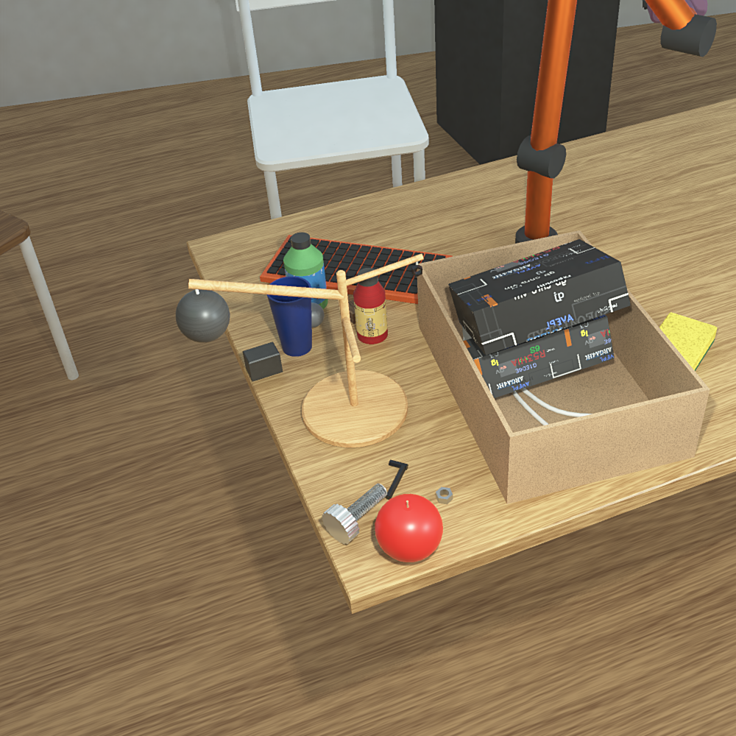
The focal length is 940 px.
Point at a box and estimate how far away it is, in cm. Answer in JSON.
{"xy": [539, 295], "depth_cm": 118.9}
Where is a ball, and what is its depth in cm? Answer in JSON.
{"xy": [202, 316], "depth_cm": 116.4}
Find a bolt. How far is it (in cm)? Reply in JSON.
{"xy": [347, 518], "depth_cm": 114.1}
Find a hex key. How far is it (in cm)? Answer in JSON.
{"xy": [397, 478], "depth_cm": 123.2}
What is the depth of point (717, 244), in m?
1.59
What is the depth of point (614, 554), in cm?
193.0
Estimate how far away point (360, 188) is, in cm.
310.4
